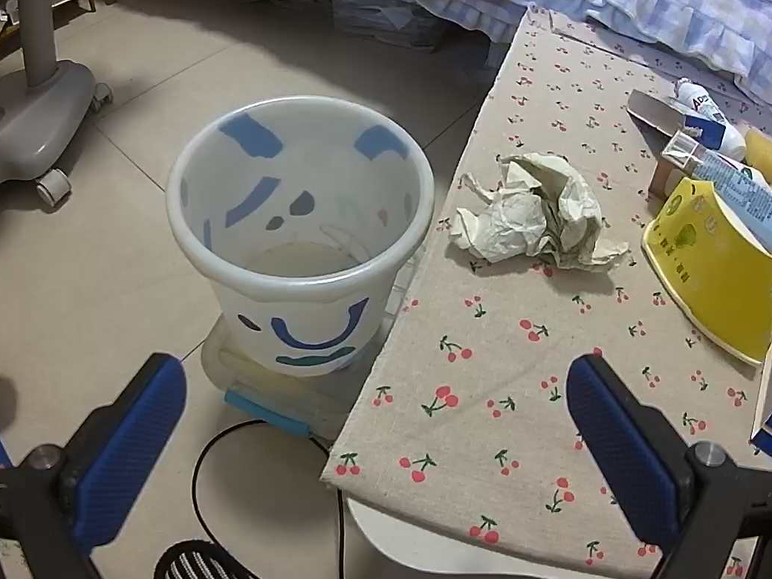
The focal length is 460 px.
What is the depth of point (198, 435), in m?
0.47
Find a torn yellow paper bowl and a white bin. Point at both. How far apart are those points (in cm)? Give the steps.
Torn yellow paper bowl: pixel (734, 290), depth ≈ 21.0 cm
White bin: pixel (301, 204), depth ≈ 44.6 cm
Gap in the image plane ≈ 29.4 cm
Depth gap = 44.6 - 21.0 = 23.6 cm
Straight-line distance = sqrt(gap in the image plane^2 + depth gap^2) = sqrt(29.4^2 + 23.6^2) = 37.7 cm
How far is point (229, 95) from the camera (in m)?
0.89
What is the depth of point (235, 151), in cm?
36.3
